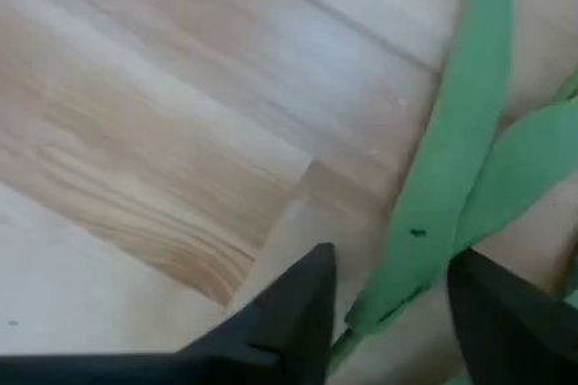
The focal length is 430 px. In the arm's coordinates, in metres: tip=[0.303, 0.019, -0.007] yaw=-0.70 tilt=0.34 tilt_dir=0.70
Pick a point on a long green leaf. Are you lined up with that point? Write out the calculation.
Long green leaf: at (414, 237)
Where the gripper would land: (391, 266)
Gap right in the picture ≈ 0.004 m
Gap up in the picture ≈ 0.007 m
Picture right, in the arm's axes = (cos(yaw), sin(yaw)) = (cos(-0.70), sin(-0.70)) = (0.765, -0.644)
Picture up, in the arm's axes = (-sin(yaw), cos(yaw)) = (0.644, 0.765)
Move = gap right × picture right + gap up × picture up = 0.004 × (0.765, -0.644) + 0.007 × (0.644, 0.765) = (0.008, 0.003) m
Goal = tip + move = (0.303, 0.019) + (0.008, 0.003) = (0.311, 0.022) m
Distance to move = √(0.008² + 0.003²) = 0.009 m
Lined up (within 0.02 m)? 0.009 < 0.02, so yes
